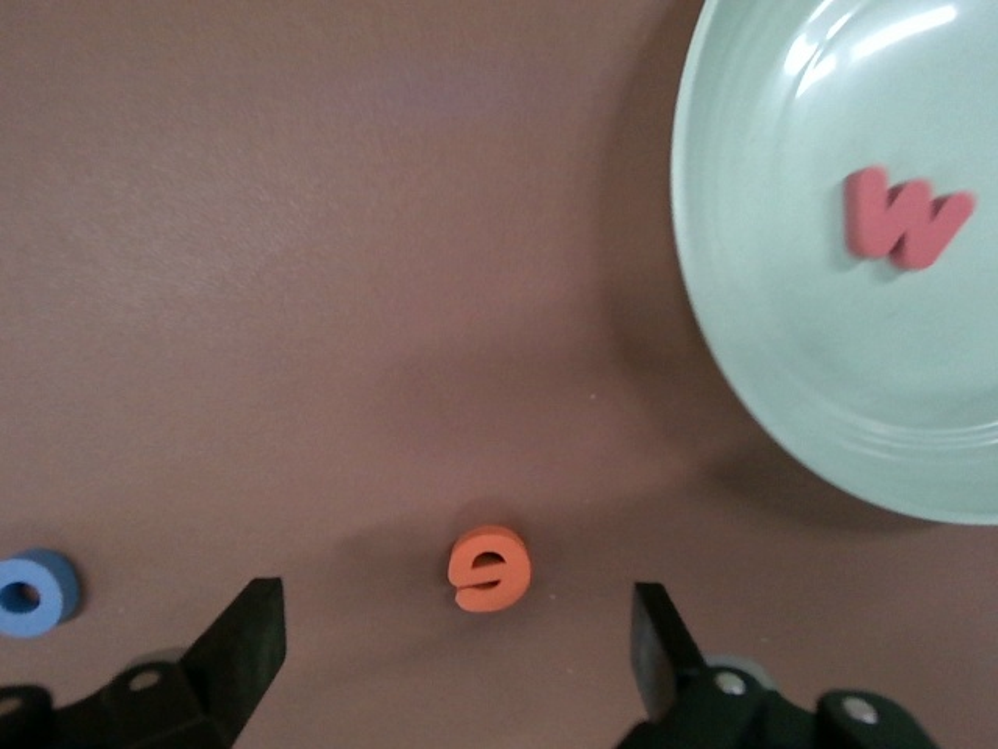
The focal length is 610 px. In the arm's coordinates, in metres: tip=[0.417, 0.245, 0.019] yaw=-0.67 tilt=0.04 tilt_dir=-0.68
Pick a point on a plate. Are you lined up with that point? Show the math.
Plate: pixel (861, 359)
Spot straight below the gripper: (464, 561)
Error right in the picture ≈ 0.122 m
Error up in the picture ≈ 0.061 m
Picture right, in the arm's axes = (cos(yaw), sin(yaw)) = (cos(-0.67), sin(-0.67)) = (0.784, -0.621)
Picture up, in the arm's axes = (-sin(yaw), cos(yaw)) = (0.621, 0.784)
Move = error right * picture right + error up * picture up = 0.122 * (0.784, -0.621) + 0.061 * (0.621, 0.784) = (0.134, -0.028) m
New position = tip + move = (0.417, 0.245) + (0.134, -0.028) = (0.551, 0.217) m
Length of the move = sqrt(0.134^2 + (-0.028)^2) = 0.137 m
Lined up (within 0.02 m)? 0.137 >= 0.02, so no
